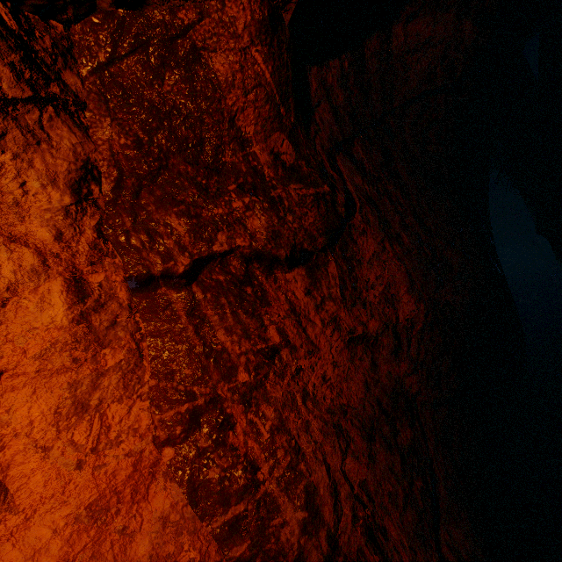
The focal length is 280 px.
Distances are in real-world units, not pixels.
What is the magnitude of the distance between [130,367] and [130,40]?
4.47 feet

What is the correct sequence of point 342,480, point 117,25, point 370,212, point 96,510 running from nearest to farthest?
point 96,510 → point 117,25 → point 342,480 → point 370,212

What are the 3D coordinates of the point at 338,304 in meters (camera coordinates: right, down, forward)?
(0.35, 0.14, 1.69)

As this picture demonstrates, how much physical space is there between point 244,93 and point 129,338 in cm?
122

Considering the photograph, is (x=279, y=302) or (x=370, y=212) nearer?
(x=279, y=302)

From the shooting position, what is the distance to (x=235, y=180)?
1.47 m

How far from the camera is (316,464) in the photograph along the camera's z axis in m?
1.37

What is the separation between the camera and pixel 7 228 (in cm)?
104

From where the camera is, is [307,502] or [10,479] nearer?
[10,479]

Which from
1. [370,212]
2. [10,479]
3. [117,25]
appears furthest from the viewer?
[370,212]

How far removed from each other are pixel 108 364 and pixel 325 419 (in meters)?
1.08

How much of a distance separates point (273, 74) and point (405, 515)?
96.7 inches

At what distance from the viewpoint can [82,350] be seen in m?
1.09

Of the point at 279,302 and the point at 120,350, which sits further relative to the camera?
the point at 279,302

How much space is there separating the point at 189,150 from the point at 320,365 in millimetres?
1295

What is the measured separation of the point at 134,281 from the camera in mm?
1258

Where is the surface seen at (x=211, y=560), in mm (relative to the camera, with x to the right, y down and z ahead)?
(-278, 1114, 1119)

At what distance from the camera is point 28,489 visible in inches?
37.6

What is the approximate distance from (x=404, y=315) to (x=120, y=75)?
212 cm

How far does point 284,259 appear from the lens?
152 centimetres

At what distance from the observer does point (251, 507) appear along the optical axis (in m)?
1.19

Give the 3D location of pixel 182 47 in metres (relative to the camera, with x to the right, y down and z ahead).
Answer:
(-0.42, -0.99, 1.20)

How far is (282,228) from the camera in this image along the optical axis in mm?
1534
